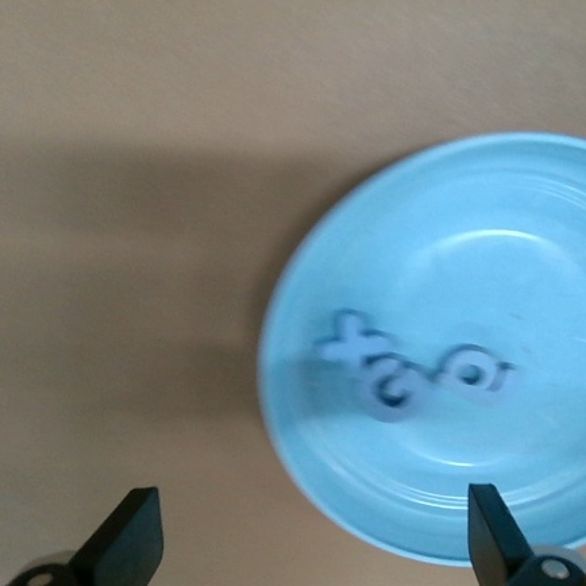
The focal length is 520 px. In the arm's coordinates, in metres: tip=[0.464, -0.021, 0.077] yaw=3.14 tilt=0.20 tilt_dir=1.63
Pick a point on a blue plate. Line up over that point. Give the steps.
Blue plate: pixel (509, 313)
Going straight down, the gripper lands at: (320, 395)
Error right in the image ≈ 0.084 m
Error up in the image ≈ 0.033 m
Image right, in the arm's axes = (cos(yaw), sin(yaw)) = (cos(3.14), sin(3.14)) = (-1.000, 0.002)
Image up, in the arm's axes = (-sin(yaw), cos(yaw)) = (-0.002, -1.000)
Move = error right × image right + error up × image up = 0.084 × (-1.000, 0.002) + 0.033 × (-0.002, -1.000) = (-0.084, -0.033) m
Target = tip + move = (0.464, -0.021) + (-0.084, -0.033) = (0.380, -0.054) m
Distance to move = √((-0.084)² + (-0.033)²) = 0.090 m
Already lined up (within 0.02 m)? 0.090 ≥ 0.02, so no
